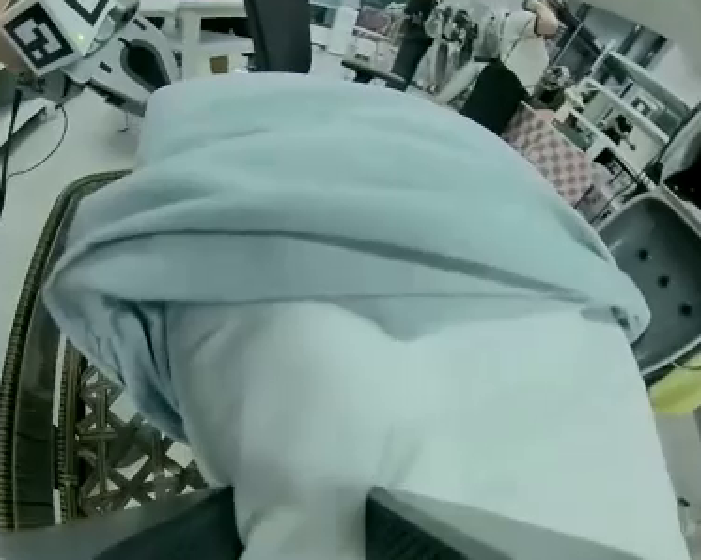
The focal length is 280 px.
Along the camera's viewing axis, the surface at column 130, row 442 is 135 mm out.
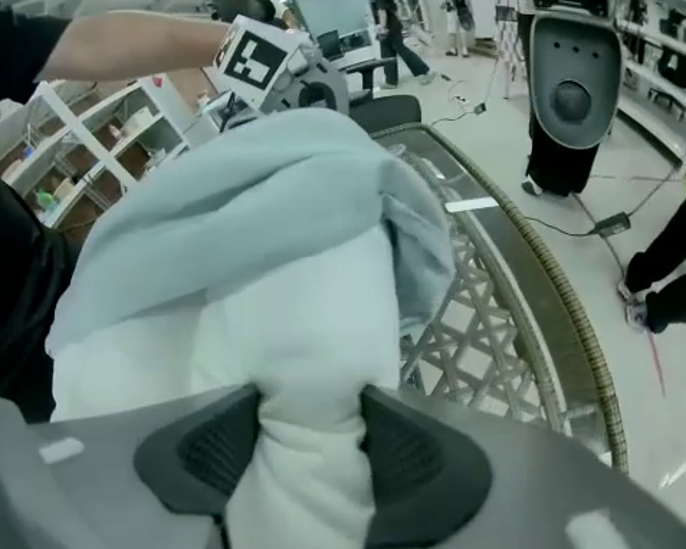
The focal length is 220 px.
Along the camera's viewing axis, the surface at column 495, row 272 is 190 mm out.
